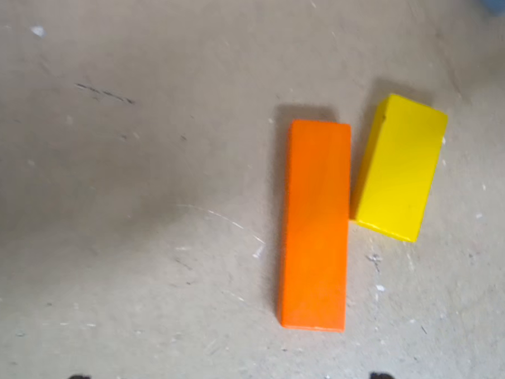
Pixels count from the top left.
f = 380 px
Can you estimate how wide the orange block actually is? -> 2.9 cm
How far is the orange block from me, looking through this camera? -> 17.6 cm
